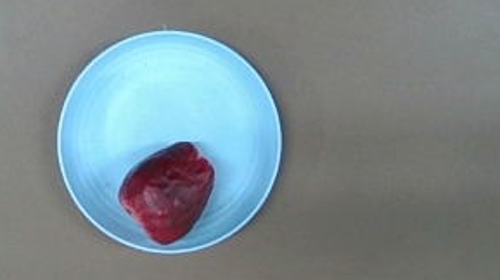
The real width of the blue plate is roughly 199 mm.
